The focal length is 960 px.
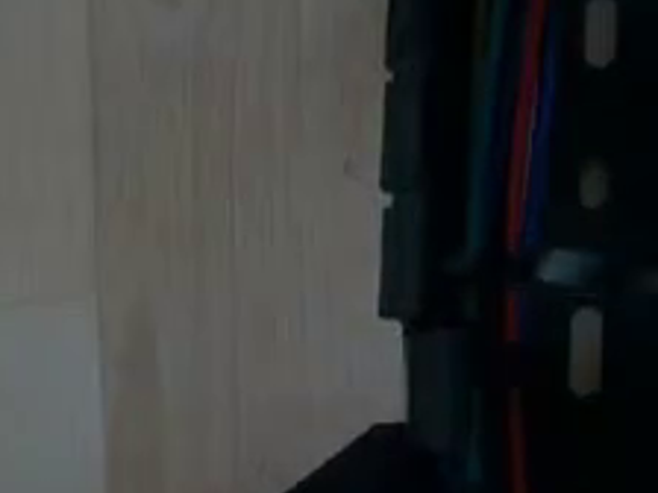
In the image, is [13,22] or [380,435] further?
[13,22]

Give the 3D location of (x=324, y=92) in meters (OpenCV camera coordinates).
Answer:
(0.000, -0.025, 0.163)

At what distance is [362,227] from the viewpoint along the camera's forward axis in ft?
0.512

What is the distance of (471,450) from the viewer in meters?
0.090

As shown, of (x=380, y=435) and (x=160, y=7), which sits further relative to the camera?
(x=160, y=7)

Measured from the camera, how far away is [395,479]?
0.092 metres

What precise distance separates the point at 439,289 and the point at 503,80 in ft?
0.068

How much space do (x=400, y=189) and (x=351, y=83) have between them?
0.222ft

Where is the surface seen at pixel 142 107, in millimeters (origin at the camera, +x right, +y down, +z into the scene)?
(-30, -23, 168)

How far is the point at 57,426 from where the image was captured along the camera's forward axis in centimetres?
15.8

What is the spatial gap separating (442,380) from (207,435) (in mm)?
68

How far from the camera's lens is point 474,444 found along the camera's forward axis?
0.090 meters

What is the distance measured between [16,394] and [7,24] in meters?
0.063

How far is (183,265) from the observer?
0.160 metres

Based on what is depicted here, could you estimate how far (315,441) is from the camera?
14.9 cm

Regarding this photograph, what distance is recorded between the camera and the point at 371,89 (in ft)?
0.529

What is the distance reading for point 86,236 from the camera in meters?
0.165

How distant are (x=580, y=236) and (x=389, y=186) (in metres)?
0.022

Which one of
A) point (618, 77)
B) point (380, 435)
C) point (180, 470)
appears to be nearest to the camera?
point (618, 77)

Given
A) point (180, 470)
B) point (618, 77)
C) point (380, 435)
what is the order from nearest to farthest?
point (618, 77) < point (380, 435) < point (180, 470)

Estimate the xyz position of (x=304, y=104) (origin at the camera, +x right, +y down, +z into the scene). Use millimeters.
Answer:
(-3, -23, 163)
